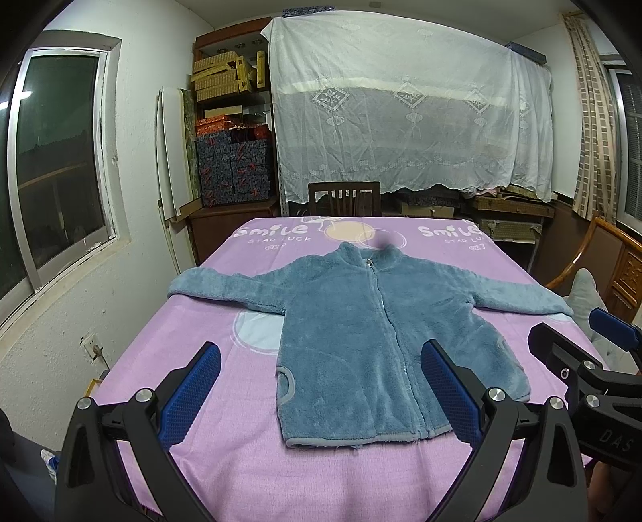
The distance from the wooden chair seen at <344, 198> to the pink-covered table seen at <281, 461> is 109.0 centimetres.
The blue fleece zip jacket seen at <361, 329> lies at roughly 36.2 centimetres from the camera.
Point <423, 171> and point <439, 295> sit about 108.3 centimetres from each other.
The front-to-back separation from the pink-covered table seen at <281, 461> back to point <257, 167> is 123.0 centimetres.
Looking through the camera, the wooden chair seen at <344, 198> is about 112.9 centimetres away.
